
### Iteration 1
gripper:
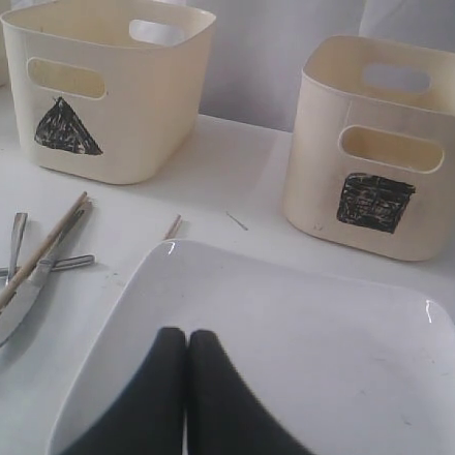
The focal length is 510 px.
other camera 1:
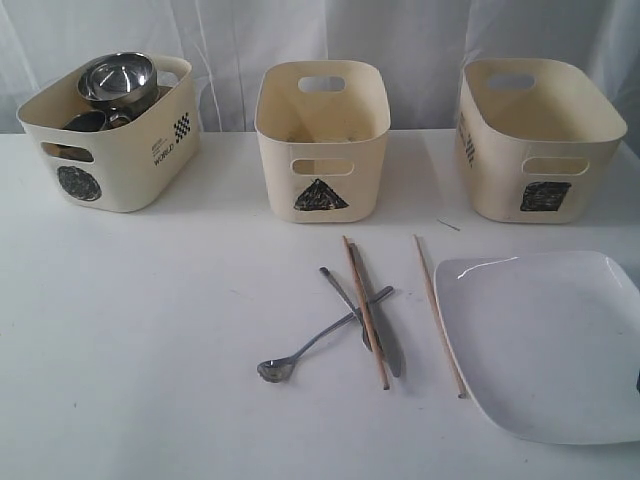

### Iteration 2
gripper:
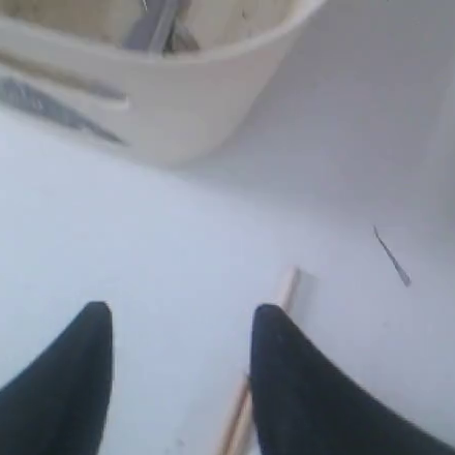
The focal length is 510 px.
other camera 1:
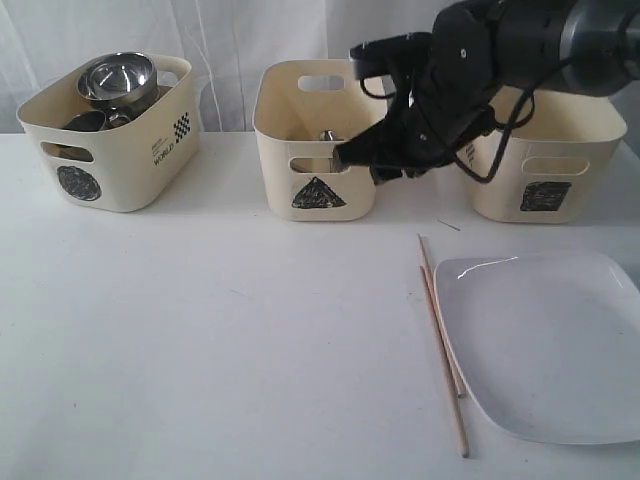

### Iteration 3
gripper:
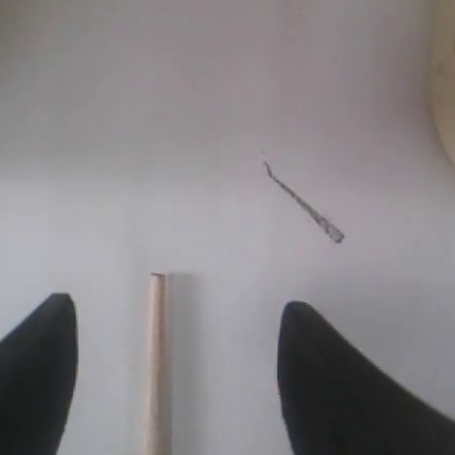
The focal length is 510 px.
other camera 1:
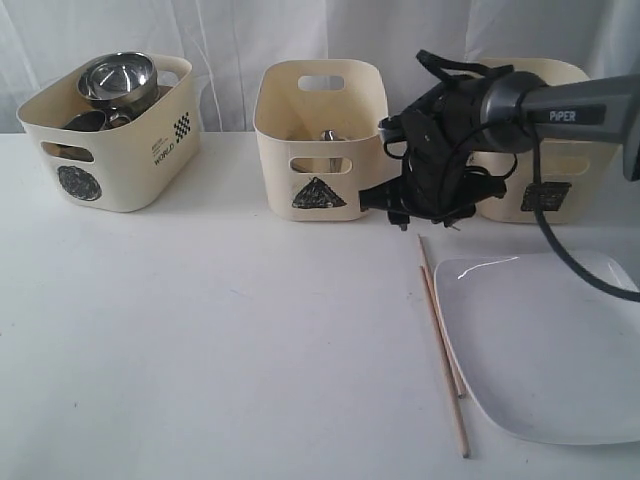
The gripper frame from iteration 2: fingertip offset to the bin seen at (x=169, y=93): left: 0 inches, up: 2 inches and forward: 2 inches
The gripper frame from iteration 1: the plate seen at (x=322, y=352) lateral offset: right: 4 inches
